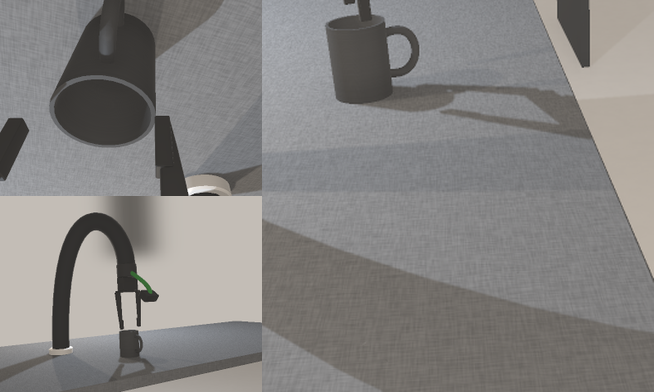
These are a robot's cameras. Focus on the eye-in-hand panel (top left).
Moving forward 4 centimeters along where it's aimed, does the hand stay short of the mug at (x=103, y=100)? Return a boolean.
true
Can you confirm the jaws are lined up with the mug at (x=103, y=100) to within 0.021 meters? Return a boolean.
false
